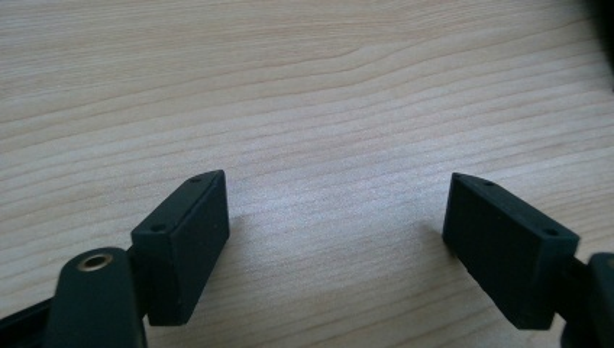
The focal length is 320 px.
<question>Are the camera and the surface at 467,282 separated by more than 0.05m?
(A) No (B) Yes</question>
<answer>(B)</answer>
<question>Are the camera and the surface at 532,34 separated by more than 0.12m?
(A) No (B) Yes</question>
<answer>(B)</answer>
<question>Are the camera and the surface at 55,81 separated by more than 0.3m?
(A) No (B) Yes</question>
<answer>(A)</answer>
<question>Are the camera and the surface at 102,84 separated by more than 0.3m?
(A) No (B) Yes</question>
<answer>(A)</answer>
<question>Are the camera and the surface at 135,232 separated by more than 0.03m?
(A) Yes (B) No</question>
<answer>(A)</answer>
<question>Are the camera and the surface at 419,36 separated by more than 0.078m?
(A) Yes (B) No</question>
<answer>(A)</answer>
